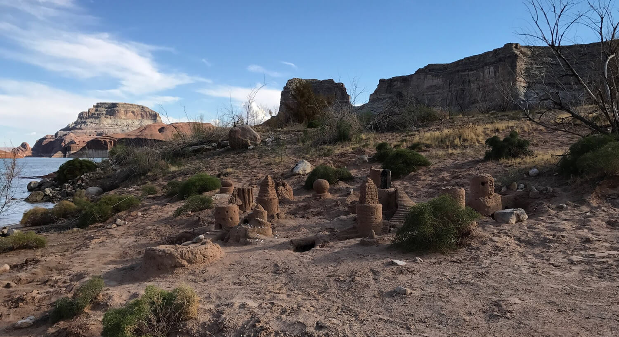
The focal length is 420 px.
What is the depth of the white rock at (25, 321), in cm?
499.2
